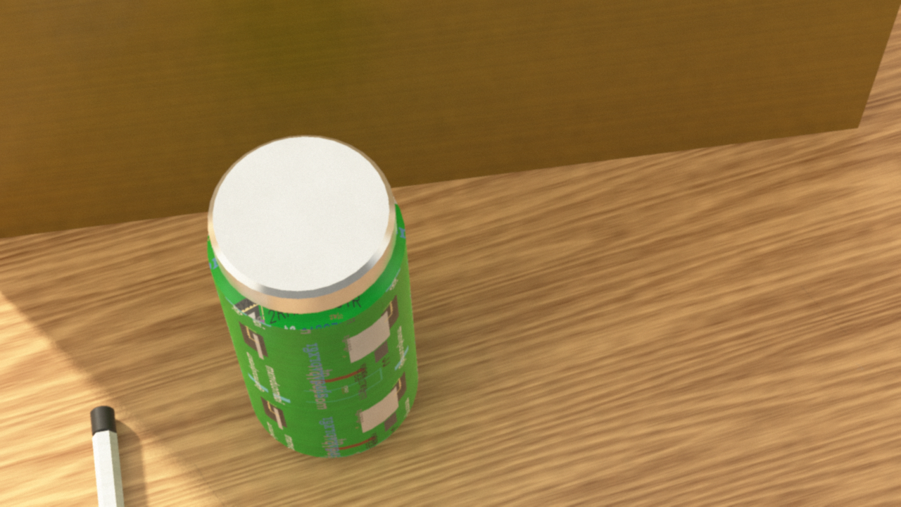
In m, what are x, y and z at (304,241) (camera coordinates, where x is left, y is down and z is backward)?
(0.049, -0.004, -0.594)

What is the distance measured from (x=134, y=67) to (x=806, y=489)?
1.018ft

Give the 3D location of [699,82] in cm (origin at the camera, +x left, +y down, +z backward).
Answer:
(-10.3, -7.1, -72.9)

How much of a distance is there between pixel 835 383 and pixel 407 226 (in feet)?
0.630

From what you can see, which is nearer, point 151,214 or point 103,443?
point 103,443

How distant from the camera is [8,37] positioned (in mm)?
638

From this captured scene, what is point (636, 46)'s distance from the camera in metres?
0.699

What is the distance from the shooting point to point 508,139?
0.748 meters

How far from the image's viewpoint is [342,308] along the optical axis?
0.600 meters

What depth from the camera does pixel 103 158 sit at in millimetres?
717

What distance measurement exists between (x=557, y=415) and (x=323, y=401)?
0.111m

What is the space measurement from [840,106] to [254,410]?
0.283 metres

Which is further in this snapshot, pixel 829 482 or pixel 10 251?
pixel 10 251

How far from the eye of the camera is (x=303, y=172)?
1.990ft

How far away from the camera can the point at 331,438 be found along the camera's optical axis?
68.7 centimetres

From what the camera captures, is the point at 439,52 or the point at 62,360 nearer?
the point at 439,52

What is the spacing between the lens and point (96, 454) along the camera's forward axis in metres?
0.707
